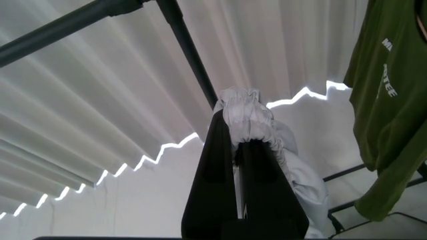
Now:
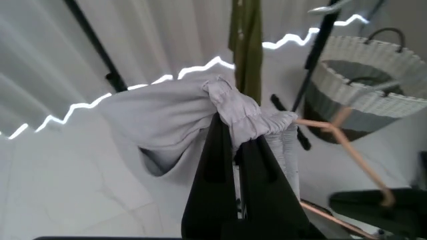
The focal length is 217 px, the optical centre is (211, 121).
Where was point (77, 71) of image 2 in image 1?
[169, 115]
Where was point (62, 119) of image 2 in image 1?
[155, 158]
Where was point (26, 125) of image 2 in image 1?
[125, 165]
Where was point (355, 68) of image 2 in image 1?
out of view
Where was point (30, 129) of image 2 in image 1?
[129, 168]
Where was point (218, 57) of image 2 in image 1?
[306, 88]
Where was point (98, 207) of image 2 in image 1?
out of view
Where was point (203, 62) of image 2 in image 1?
[290, 95]
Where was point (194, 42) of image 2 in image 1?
[282, 76]
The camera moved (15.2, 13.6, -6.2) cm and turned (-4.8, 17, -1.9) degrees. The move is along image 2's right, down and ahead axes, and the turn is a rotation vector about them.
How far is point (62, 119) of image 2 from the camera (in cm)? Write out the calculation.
Match in image 1: (155, 158)
Lens distortion: small
Corrected for the turn = (155, 158) rotated by (4.8, -17, 1.9) degrees = (78, 140)
Shift in y = 140 - 119 = 21 px
Pixels from centre = 140 - 121 = 19 px
Depth = (focal length × move down - pixels from centre × move ahead) / shift = (217 × 13.6 - 19 × (-6.2)) / 21 = (2951.2 - (-117.8)) / 21 = 3069 / 21 = 146.1 cm
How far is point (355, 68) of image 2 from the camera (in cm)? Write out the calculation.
Match in image 1: out of view, so can't triangulate
Depth by eye ≈ 114.6 cm
